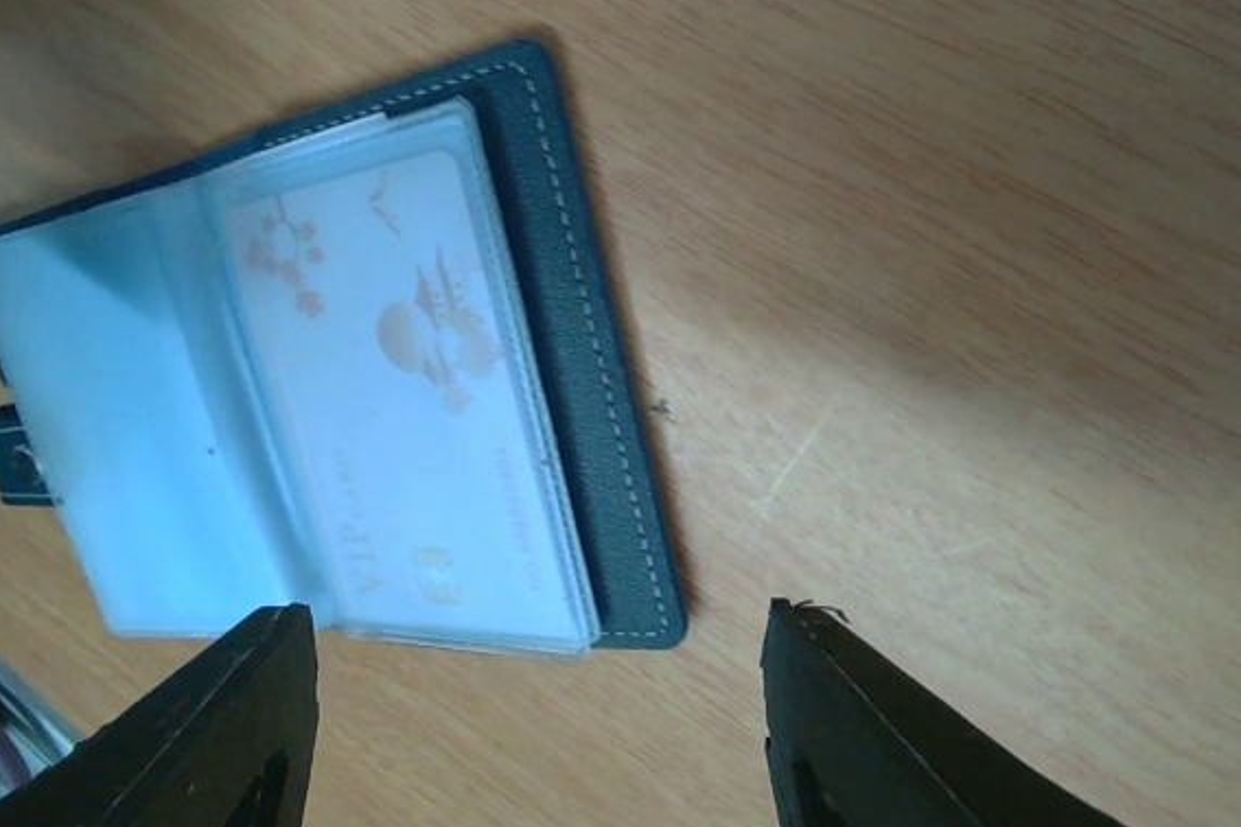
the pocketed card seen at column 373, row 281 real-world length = 9.6 cm.
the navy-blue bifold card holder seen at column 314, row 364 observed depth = 15.8 cm.
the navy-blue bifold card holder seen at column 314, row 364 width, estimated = 10.0 cm.
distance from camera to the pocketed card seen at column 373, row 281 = 14.7 cm.
